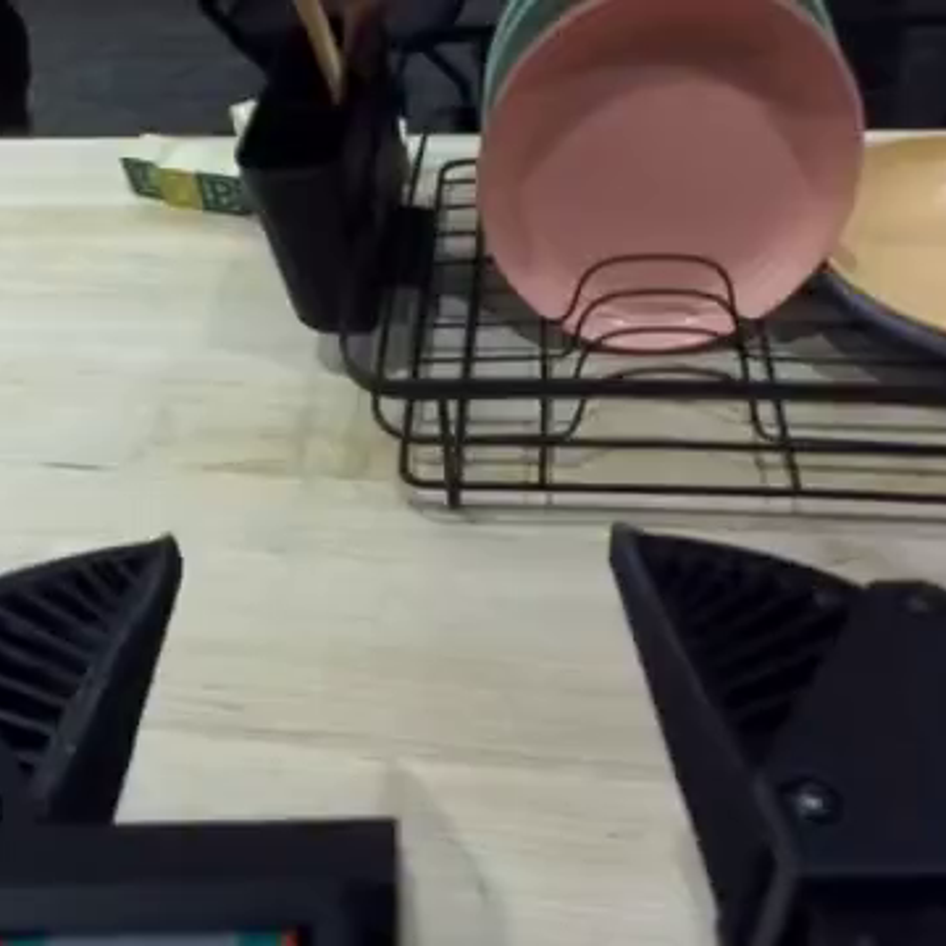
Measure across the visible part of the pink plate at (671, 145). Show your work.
True size ≈ 17.4 cm
Opposite edges: (482, 176), (857, 176)
Apparent size = 857 - 482 = 375 px
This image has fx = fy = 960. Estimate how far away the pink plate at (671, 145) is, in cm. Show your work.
Distance from the camera = focal length · true size / apparent size = 960 · 17.4 / 375 = 44.5 cm
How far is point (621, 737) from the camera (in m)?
0.37
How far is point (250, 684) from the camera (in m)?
0.40
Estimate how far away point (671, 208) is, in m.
0.48
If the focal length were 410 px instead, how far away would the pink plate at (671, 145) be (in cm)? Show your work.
Distance from the camera = focal length · true size / apparent size = 410 · 17.4 / 375 = 19.0 cm
